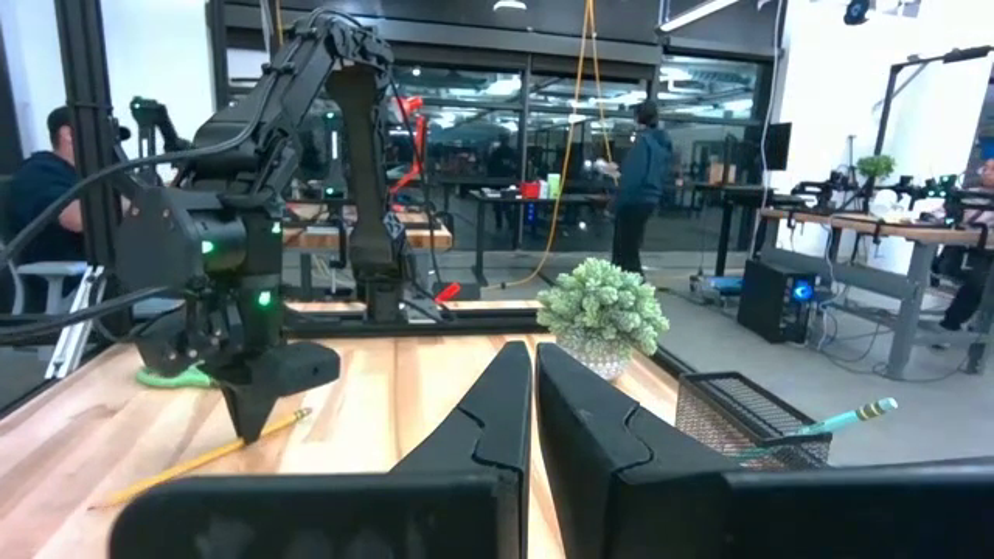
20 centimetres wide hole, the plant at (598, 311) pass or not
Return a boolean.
True
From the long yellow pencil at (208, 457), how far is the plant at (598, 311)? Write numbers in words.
Forty centimetres
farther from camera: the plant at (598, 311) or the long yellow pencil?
The plant
